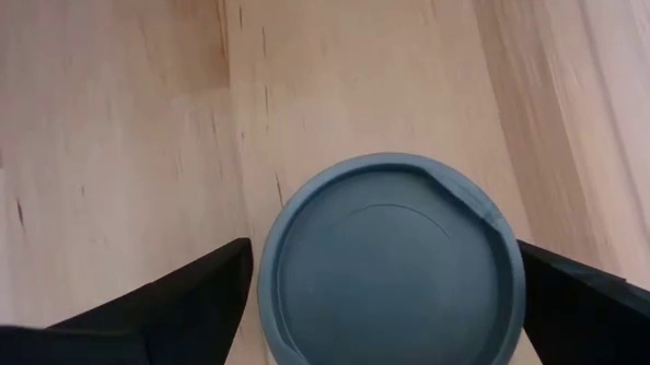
How far back from the lens is the blue-grey-topped can at pixel <390, 269>?
a: 23 millimeters b: 83 millimeters c: 43 millimeters
b
